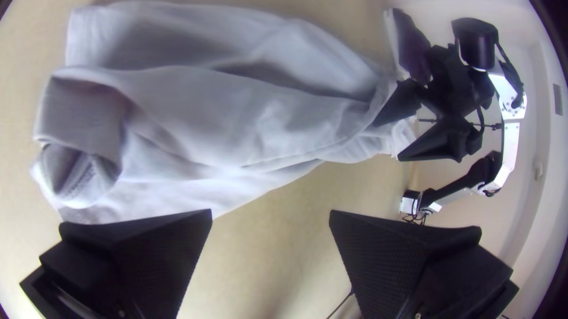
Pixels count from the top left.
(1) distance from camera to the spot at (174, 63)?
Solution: 12.8 cm
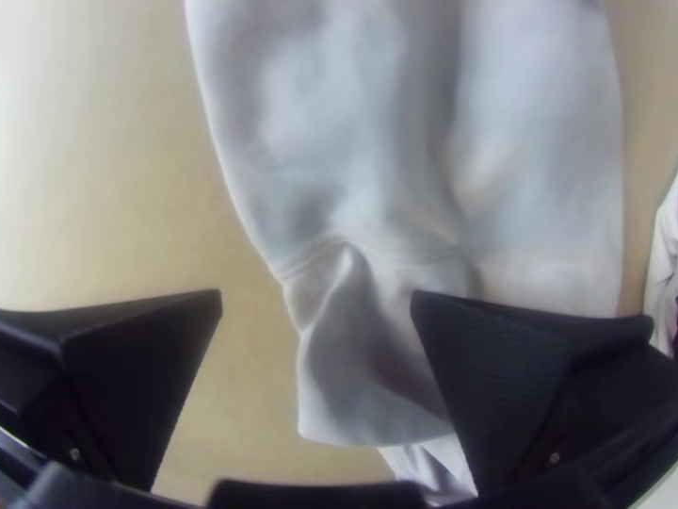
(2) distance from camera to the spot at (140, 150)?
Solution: 11.8 cm
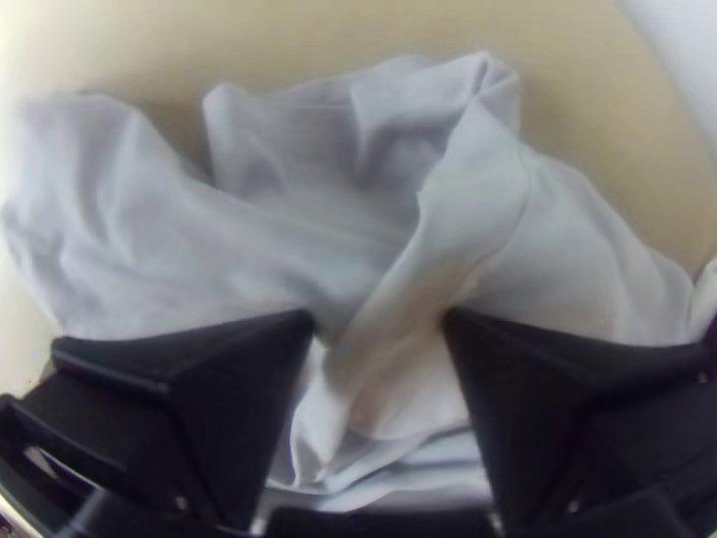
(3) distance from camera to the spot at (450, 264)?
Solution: 10.8 cm
